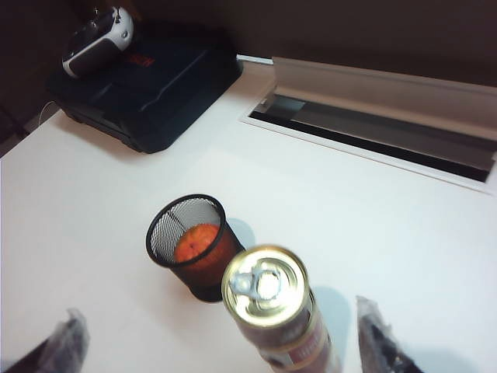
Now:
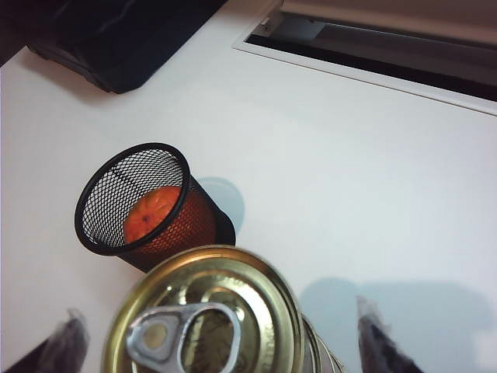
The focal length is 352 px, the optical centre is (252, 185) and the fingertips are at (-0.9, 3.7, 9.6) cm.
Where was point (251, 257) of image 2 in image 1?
[283, 250]
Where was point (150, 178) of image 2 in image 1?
[191, 218]
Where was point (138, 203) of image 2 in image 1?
[185, 236]
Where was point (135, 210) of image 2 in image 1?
[183, 240]
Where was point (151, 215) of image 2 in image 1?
[195, 243]
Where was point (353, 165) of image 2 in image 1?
[335, 210]
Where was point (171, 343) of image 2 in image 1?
[251, 284]
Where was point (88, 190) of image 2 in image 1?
[153, 225]
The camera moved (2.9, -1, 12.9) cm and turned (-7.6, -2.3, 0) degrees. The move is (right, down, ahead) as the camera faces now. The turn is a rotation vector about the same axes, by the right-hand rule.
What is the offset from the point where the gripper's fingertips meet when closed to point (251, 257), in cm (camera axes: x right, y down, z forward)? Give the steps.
In image 1: (283, 250)
Lens distortion: small
With the camera's turn undone = (283, 250) rotated by (7.6, 2.3, 0) degrees = (297, 203)
Shift in y = 203 − 257 = -54 px
Pixels from centre = 203 − 185 = 18 px
Depth = (focal length × move down − pixels from centre × move ahead) ÷ shift = (352 × (-1) − 18 × 12.9) ÷ (-54) = (-352 − 232.2) ÷ (-54) = -584.2 ÷ (-54) = 10.8 cm
Right of the camera = (x − centre x) × depth ÷ focal length = (251 − 252) × 10.8 ÷ 352 = 0.0 cm
Down from the camera = (y − centre y) × depth ÷ focal length = (257 − 185) × 10.8 ÷ 352 = 2.2 cm
From the fingertips = (right, down, depth) − fingertips = (0.0, 2.2, 10.8) − (-0.9, 3.7, 9.6) = (0.9, -1.5, 1.2) cm
Between the fingers? no
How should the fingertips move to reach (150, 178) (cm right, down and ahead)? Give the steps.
In image 1: (191, 218)
Lens distortion: small
With the camera's turn undone = (191, 218) rotated by (7.6, 2.3, 0) degrees = (206, 171)
Shift in x = 206 − 150 = 56 px
Pixels from centre = 206 − 252 = -46 px
Depth = (focal length × move right − pixels from centre × move ahead) ÷ shift = (352 × 2.9 − (-46) × 12.9) ÷ 56 = (1020.8 − (-593.4)) ÷ 56 = 1614.2 ÷ 56 = 28.8 cm
Right of the camera = (x − centre x) × depth ÷ focal length = (150 − 252) × 28.8 ÷ 352 = -8.3 cm
Down from the camera = (y − centre y) × depth ÷ focal length = (178 − 185) × 28.8 ÷ 352 = -0.6 cm
From the fingertips = (right, down, depth) − fingertips = (-8.3, -0.6, 28.8) − (-0.9, 3.7, 9.6) = (-7.4, -4.3, 19.2) cm
Between the fingers? no
